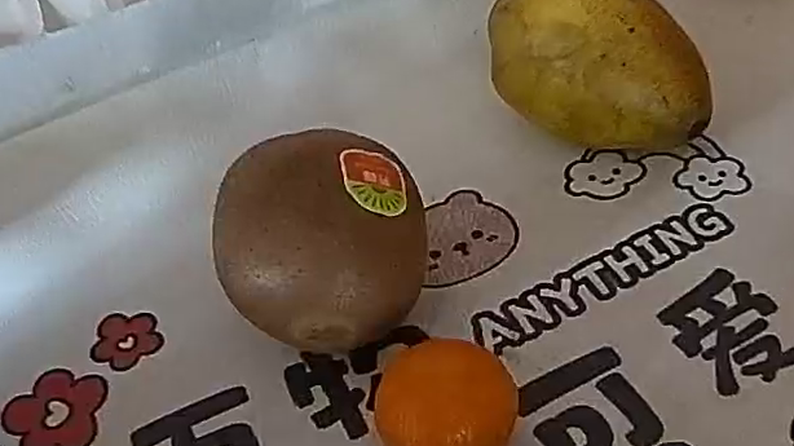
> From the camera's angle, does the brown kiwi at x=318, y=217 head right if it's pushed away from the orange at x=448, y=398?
no
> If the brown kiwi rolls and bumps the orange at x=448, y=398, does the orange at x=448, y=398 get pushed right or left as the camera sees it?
right
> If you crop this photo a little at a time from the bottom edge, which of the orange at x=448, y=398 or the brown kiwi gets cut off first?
the orange
